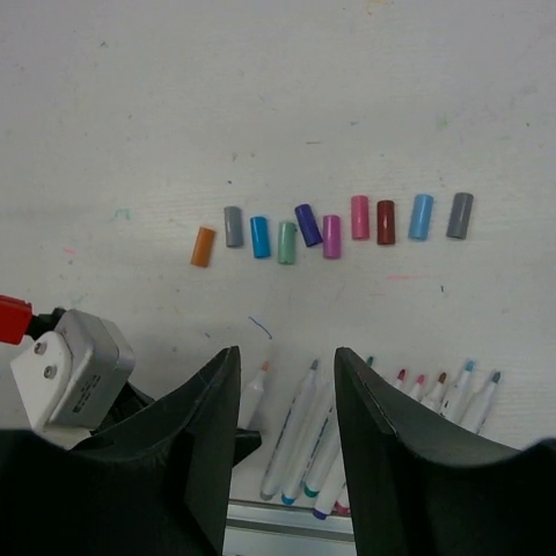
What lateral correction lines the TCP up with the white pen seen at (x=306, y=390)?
Probably 1.3 centimeters right.

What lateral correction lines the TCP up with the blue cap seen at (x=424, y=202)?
Probably 9.3 centimeters right.

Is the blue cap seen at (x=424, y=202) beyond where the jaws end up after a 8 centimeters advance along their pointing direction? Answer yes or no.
yes

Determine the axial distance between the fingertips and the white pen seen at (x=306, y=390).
Approximately 7.4 centimeters.

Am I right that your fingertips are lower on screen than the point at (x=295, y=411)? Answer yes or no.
No.

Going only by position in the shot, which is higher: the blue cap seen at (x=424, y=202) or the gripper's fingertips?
In the shot, the blue cap seen at (x=424, y=202) appears higher than the gripper's fingertips.

